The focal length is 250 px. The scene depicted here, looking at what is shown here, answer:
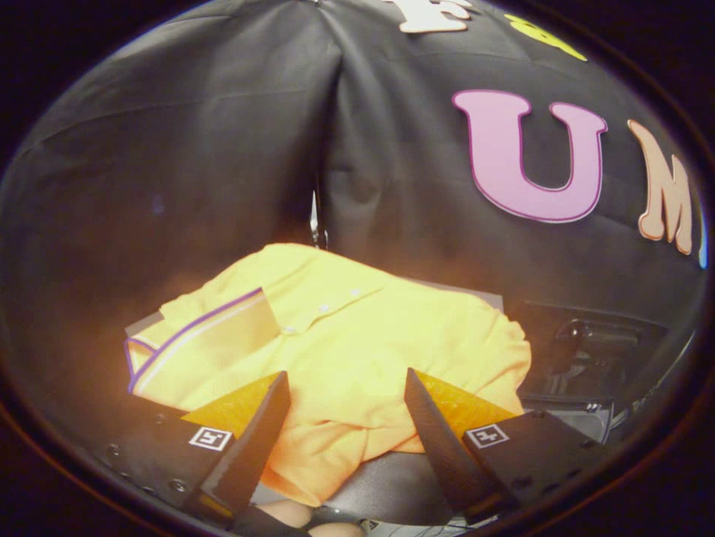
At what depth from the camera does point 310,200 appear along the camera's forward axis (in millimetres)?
486

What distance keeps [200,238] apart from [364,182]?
0.335 m

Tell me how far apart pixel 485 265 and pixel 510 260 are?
2.17 inches

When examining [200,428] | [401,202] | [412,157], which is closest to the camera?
[200,428]

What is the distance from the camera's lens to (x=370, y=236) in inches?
21.42

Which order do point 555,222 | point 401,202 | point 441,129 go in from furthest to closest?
1. point 401,202
2. point 441,129
3. point 555,222

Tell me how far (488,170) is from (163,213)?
528 millimetres

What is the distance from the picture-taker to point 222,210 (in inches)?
12.49

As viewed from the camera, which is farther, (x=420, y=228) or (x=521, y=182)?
(x=420, y=228)

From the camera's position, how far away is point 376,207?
50.6cm

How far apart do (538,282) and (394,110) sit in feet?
1.574

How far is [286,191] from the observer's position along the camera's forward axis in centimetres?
40.1

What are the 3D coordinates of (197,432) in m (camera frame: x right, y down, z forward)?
(-0.058, 0.067, 0.054)

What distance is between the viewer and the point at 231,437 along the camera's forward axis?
0.059 metres

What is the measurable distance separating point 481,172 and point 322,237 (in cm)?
38.6

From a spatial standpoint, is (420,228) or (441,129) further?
(420,228)

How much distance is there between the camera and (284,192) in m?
0.398

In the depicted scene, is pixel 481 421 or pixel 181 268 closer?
pixel 481 421

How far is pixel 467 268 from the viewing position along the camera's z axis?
0.481m

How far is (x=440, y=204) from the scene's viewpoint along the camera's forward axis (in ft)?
1.488

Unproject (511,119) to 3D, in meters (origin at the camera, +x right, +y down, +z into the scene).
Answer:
(0.273, -0.306, 0.292)

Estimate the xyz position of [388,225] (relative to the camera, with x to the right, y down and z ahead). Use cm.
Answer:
(6.6, -10.5, 52.1)

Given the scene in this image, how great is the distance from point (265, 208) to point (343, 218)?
20.2 centimetres
